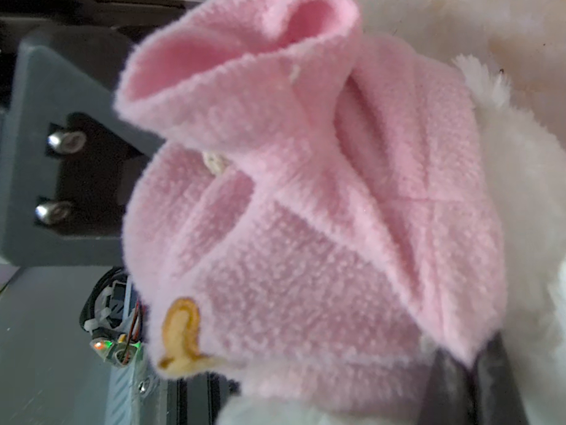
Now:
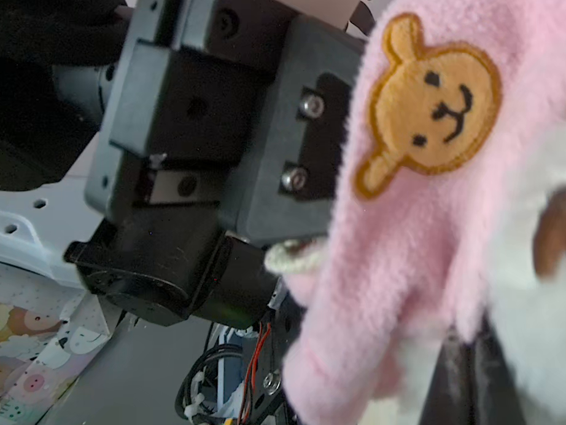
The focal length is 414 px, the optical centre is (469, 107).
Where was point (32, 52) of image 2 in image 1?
out of view
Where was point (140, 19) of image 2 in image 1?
moved
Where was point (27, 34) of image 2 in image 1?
out of view
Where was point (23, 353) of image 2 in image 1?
out of view
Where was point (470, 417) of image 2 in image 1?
on the gripper
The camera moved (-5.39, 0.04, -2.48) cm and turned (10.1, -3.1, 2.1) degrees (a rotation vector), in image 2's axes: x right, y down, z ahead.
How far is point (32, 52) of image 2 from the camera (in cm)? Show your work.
In image 1: out of view, so can't triangulate
Depth by eye ≈ 14.1 cm
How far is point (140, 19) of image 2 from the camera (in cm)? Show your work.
In image 1: it moved, so can't triangulate
Depth by eye ≈ 11.3 cm
